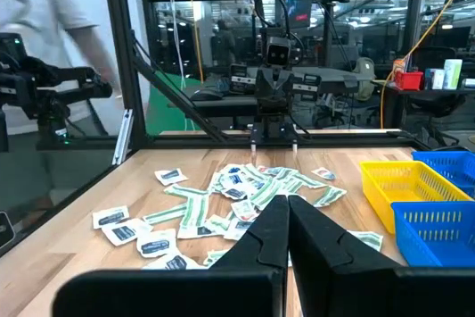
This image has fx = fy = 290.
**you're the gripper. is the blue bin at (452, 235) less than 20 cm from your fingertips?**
no

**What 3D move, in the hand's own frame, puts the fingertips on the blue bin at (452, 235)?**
right: 23.6 cm; down: 17.3 cm; forward: 21.9 cm

